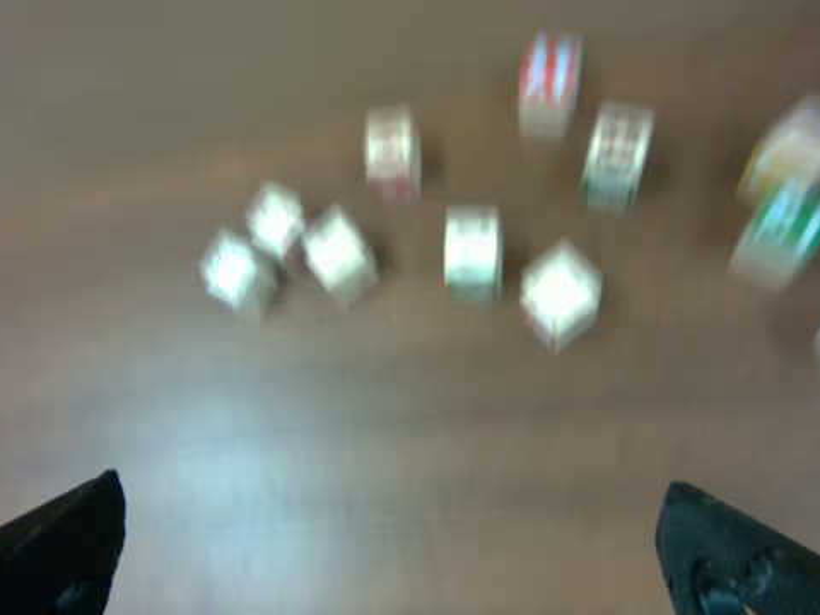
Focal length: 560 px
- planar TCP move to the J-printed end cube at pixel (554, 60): 4.0 inches to the right and 2.7 inches up
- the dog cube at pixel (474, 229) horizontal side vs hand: right
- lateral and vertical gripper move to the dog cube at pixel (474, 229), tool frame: 1.8 inches to the right and 0.8 inches down
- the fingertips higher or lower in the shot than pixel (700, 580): higher
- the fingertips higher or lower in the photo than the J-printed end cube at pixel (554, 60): lower
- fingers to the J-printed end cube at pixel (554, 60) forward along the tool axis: 12.1 inches
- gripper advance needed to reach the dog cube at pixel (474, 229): 9.2 inches
